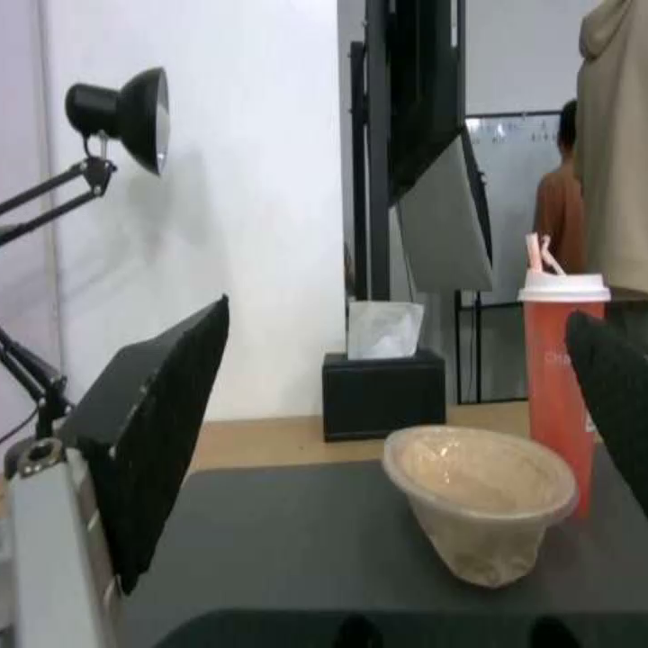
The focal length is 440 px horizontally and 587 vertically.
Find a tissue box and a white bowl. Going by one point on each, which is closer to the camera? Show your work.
Tissue box: at (373, 397), depth ~ 68.6 cm
White bowl: at (487, 491), depth ~ 43.4 cm
Depths: 43.4 < 68.6
Answer: white bowl
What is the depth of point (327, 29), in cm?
82.2
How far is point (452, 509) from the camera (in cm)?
31.1
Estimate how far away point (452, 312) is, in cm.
272.7
